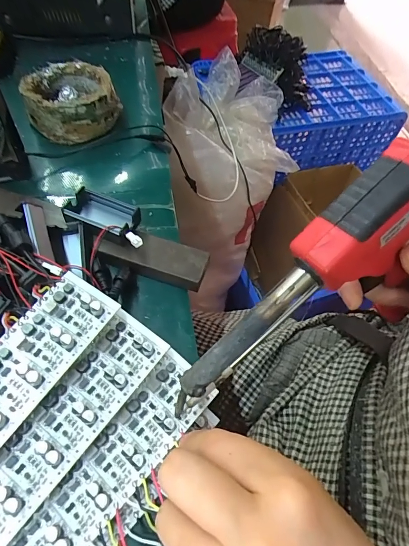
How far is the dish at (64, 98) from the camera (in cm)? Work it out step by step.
Opposite edges: (23, 102), (121, 102)
Physical size ≈ 9.9 cm
Size in the image = 121 - 23 = 98 px
Focal length ≈ 350 px
Depth = focal length * physical size / size in the image = 350 * 9.9 / 98 = 35.4 cm
